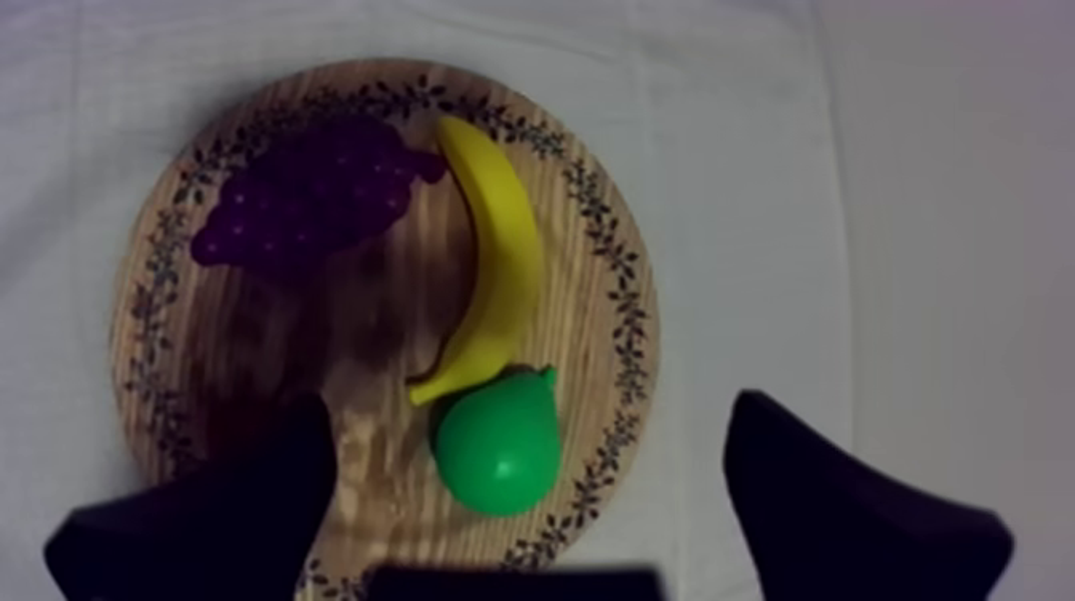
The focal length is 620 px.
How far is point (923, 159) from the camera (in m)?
0.413
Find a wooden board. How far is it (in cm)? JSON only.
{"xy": [143, 320], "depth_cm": 25.2}
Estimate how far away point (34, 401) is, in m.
0.229
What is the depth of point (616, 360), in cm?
36.5
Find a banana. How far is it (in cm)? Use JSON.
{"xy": [495, 272], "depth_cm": 30.6}
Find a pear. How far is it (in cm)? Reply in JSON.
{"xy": [501, 443], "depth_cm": 28.7}
